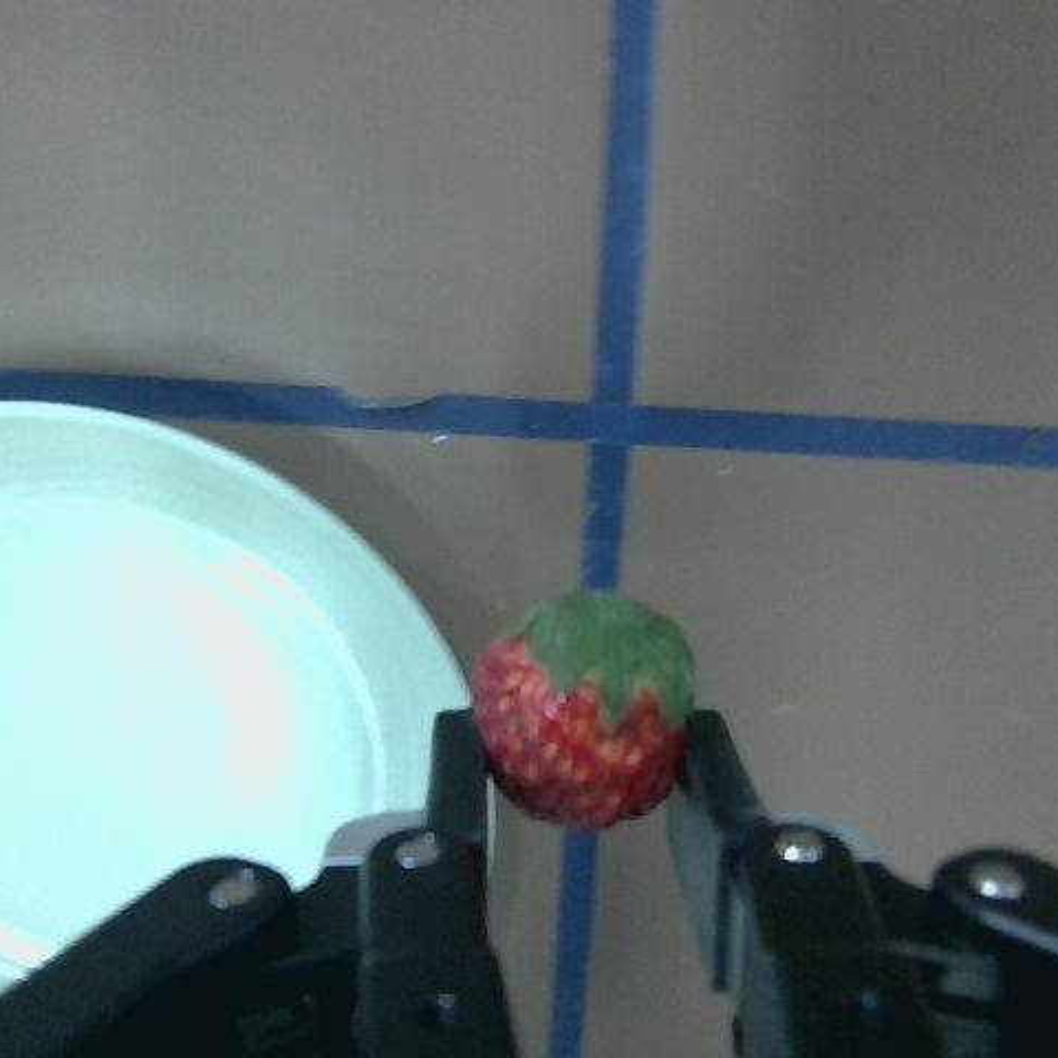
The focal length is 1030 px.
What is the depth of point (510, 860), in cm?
28.1
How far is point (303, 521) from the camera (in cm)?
23.1
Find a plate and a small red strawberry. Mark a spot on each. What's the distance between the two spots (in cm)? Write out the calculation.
Plate: at (95, 660), depth ≈ 25.8 cm
Small red strawberry: at (585, 688), depth ≈ 14.2 cm
Offset in the image plane ≈ 11.4 cm
Depth offset = 25.8 - 14.2 = 11.6 cm
Total distance = √(offset in the image plane² + depth offset²) = √(11.4² + 11.6²) = 16.3 cm
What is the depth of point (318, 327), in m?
0.236
